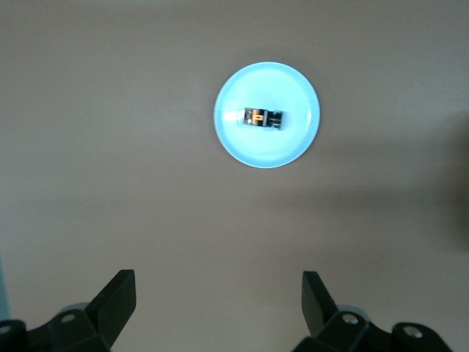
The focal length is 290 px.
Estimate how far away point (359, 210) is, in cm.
53.0
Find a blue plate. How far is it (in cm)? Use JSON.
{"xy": [269, 86], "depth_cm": 50.5}
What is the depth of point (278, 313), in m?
0.588
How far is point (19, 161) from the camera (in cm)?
60.6
